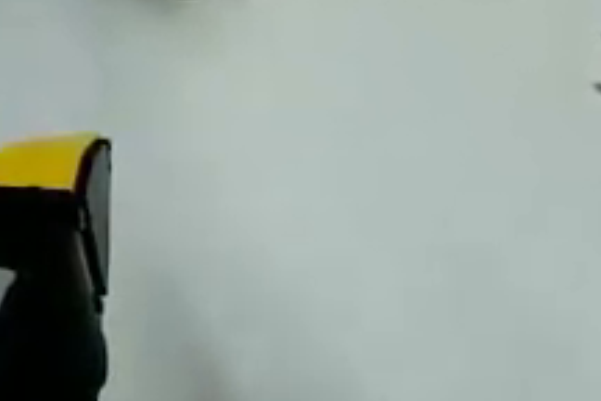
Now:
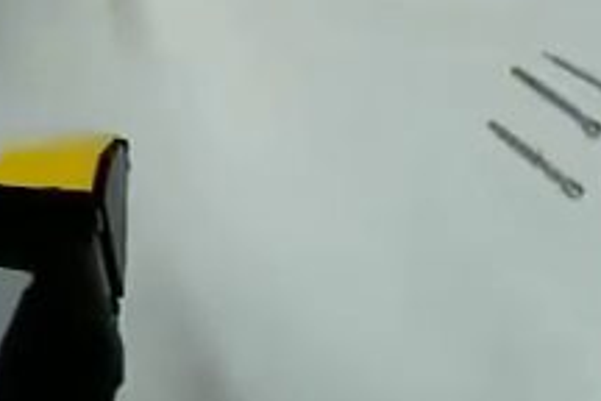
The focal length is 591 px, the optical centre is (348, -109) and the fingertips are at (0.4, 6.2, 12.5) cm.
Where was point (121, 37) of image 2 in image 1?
[208, 48]
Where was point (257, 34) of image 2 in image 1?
[351, 31]
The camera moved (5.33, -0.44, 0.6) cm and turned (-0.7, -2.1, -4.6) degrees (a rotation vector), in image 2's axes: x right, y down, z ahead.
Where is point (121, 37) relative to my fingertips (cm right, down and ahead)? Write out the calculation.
Match in image 1: (208, 48)
Lens distortion: too large to triangulate
Depth ~ 27.8 cm
Right of the camera ~ -11.5 cm
Down from the camera ~ 7.4 cm
From the fingertips = (right, down, depth) - fingertips = (-11.5, 7.4, 27.8) - (0.4, 6.2, 12.5) = (-11.9, 1.2, 15.3) cm
Between the fingers? no
